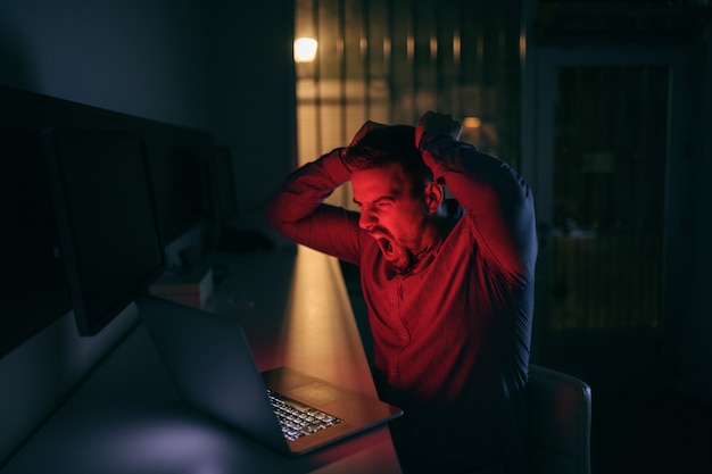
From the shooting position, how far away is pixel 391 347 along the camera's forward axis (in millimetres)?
1550

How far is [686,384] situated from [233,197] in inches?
121

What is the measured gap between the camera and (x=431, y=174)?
4.98 ft

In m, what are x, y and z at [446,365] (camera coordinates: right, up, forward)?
(0.22, -0.32, 1.42)

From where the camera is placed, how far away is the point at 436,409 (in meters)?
1.43

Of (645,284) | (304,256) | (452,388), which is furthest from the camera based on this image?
(645,284)

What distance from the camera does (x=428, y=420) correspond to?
1433mm

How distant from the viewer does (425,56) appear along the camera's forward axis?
354 centimetres

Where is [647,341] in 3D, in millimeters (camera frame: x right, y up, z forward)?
(1921, -689, 3822)

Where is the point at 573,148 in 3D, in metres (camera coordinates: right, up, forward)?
(1.44, 0.59, 3.83)

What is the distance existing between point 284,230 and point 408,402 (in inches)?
27.7

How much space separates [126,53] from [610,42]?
287cm

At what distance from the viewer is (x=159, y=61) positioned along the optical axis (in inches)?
97.7

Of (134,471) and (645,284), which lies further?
(645,284)

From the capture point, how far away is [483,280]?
4.60ft

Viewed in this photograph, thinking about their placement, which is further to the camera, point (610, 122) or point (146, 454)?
point (610, 122)

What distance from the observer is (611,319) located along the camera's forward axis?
392 centimetres

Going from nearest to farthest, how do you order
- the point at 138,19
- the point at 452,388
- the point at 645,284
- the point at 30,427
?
the point at 30,427 < the point at 452,388 < the point at 138,19 < the point at 645,284

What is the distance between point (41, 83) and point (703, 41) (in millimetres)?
3686

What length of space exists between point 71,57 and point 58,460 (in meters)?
1.02

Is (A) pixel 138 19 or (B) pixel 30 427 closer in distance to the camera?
(B) pixel 30 427

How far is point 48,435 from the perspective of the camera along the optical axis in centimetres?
114

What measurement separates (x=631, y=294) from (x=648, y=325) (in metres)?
0.23
